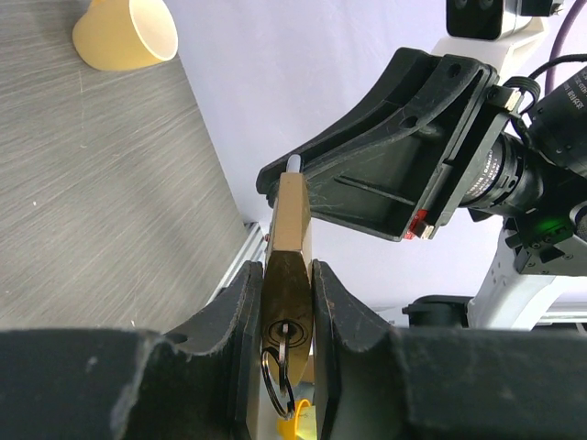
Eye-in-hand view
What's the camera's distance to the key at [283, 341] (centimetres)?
11.8 centimetres
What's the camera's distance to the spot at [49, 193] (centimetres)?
38.6 centimetres
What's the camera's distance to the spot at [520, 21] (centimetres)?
19.6 centimetres
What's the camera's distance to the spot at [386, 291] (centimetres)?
85.9 centimetres
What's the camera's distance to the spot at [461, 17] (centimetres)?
21.0 centimetres
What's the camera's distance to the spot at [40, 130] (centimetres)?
38.5 centimetres
